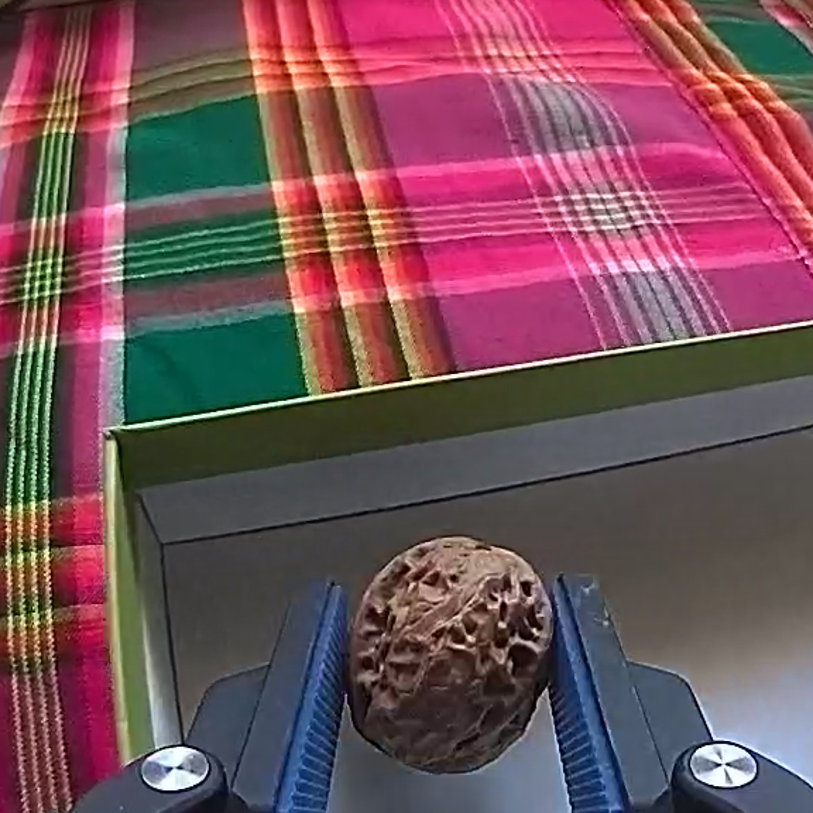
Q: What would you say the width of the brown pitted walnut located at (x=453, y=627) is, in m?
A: 0.026
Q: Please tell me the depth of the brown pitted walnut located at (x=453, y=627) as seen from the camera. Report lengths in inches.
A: 4.1
